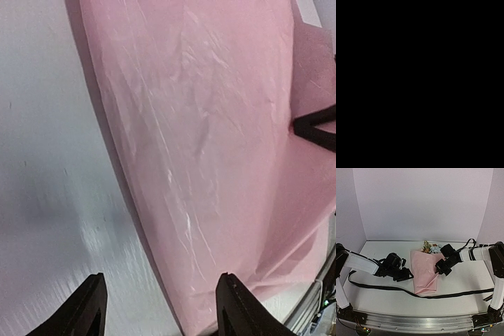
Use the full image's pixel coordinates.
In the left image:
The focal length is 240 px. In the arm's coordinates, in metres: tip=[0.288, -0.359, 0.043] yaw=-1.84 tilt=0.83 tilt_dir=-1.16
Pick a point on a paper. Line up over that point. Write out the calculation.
Paper: pixel (213, 140)
Where the gripper would land: (118, 258)
Offset right in the picture ≈ 0.072 m
Offset up in the picture ≈ 0.072 m
Picture right, in the arm's axes = (cos(yaw), sin(yaw)) = (cos(-1.84), sin(-1.84)) = (-0.266, -0.964)
Picture up, in the arm's axes = (-sin(yaw), cos(yaw)) = (0.964, -0.266)
Move = offset right × picture right + offset up × picture up = 0.072 × (-0.266, -0.964) + 0.072 × (0.964, -0.266) = (0.050, -0.089) m
New position = tip + move = (0.288, -0.359) + (0.050, -0.089) = (0.338, -0.448) m
Length of the move = √(0.050² + (-0.089)²) = 0.102 m
Lined up to begin with (within 0.02 m)? 0.102 ≥ 0.02, so no
